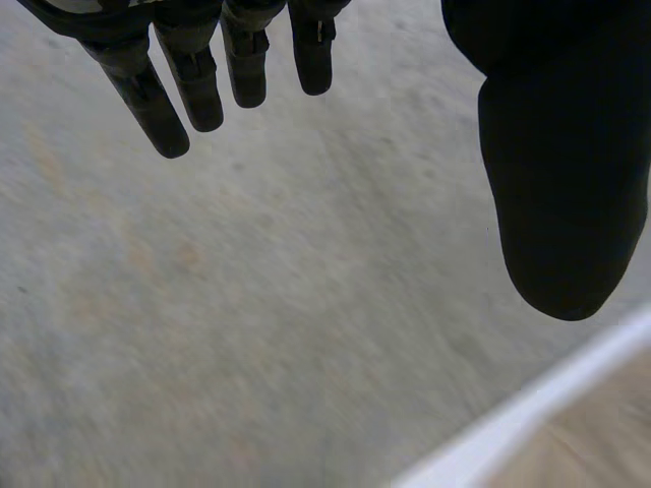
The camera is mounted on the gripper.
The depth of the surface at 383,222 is 57 centimeters.
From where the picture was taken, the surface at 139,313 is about 51 centimeters away.
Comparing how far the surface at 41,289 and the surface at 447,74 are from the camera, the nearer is the surface at 41,289.
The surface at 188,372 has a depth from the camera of 52 centimeters.
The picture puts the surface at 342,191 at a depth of 57 centimeters.
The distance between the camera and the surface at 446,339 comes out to 57 centimeters.
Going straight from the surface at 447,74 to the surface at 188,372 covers 57 centimeters.
